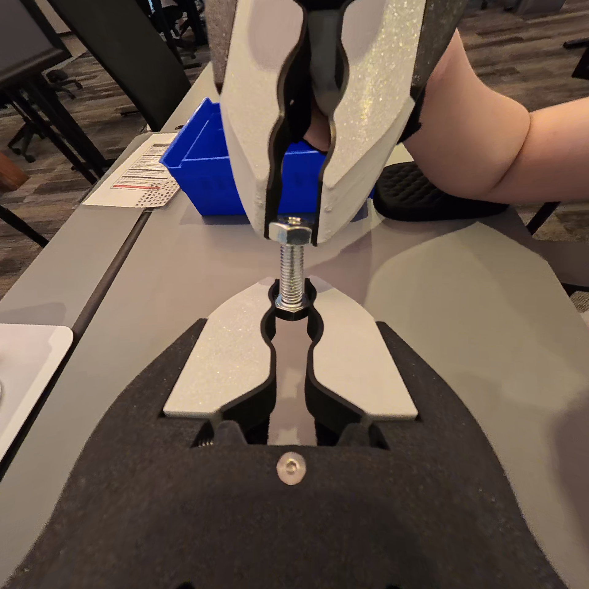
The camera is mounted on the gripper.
further back: the surface at (131,167) or the surface at (294,194): The surface at (131,167).
camera-to-surface at (501,347) distance: 24.9 cm.
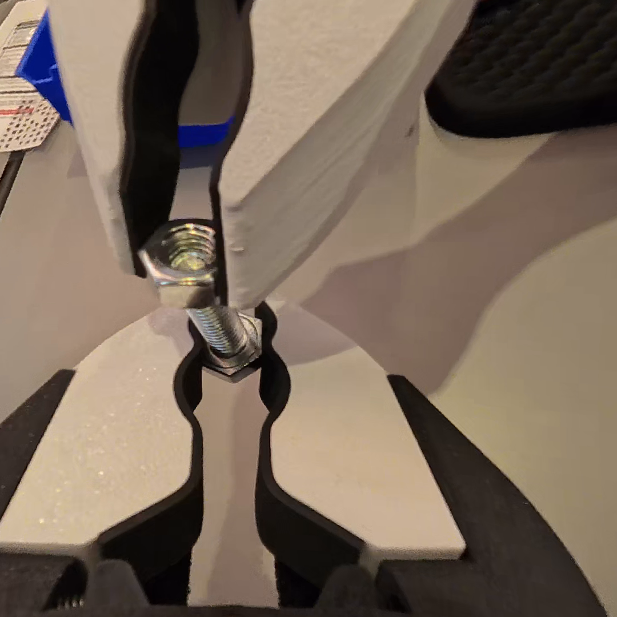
further back: the surface at (589,38) or the surface at (592,328): The surface at (589,38).
camera-to-surface at (24,149) distance: 44.8 cm.
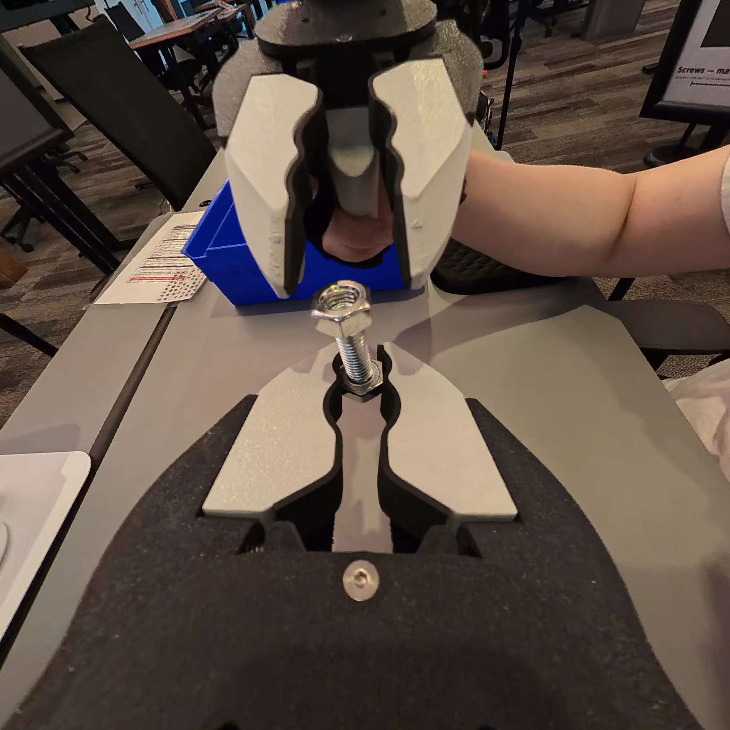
further back: the surface at (497,545) or the surface at (300,297): The surface at (300,297).
camera-to-surface at (557,20) distance: 342.6 cm.
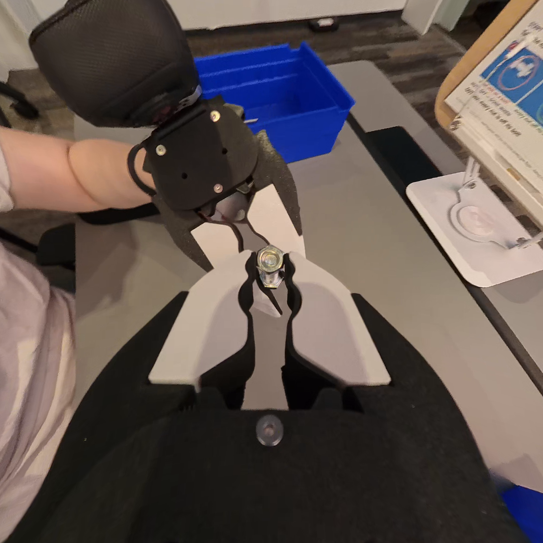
further back: the surface at (92,170) or the surface at (247,497): The surface at (92,170).
camera-to-surface at (211,264) distance: 16.4 cm.
